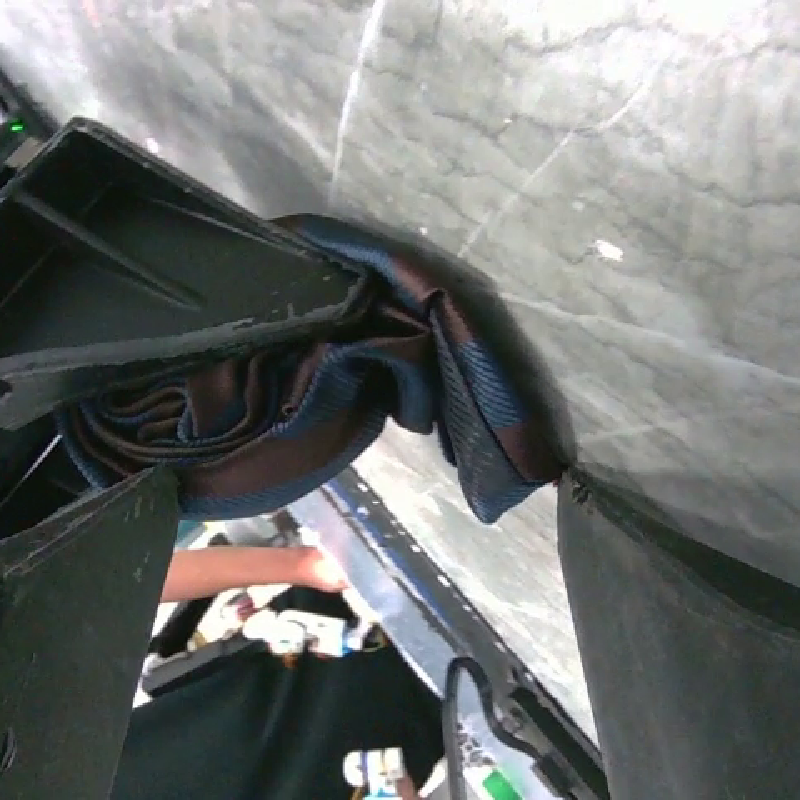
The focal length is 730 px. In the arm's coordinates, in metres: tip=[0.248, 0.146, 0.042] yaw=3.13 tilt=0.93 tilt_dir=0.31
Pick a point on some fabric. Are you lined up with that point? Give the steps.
Fabric: at (257, 424)
Spot straight below the gripper: (448, 423)
Gap right in the image ≈ -0.024 m
Gap up in the image ≈ 0.003 m
Image right, in the arm's axes = (cos(yaw), sin(yaw)) = (cos(3.13), sin(3.13)) = (-1.000, 0.012)
Image up, in the arm's axes = (-sin(yaw), cos(yaw)) = (-0.012, -1.000)
Move = gap right * image right + gap up * image up = -0.024 * (-1.000, 0.012) + 0.003 * (-0.012, -1.000) = (0.024, -0.003) m
Goal = tip + move = (0.248, 0.146) + (0.024, -0.003) = (0.272, 0.143) m
Length of the move = sqrt(0.024^2 + (-0.003)^2) = 0.024 m
Lined up (within 0.02 m)? 0.024 >= 0.02, so no
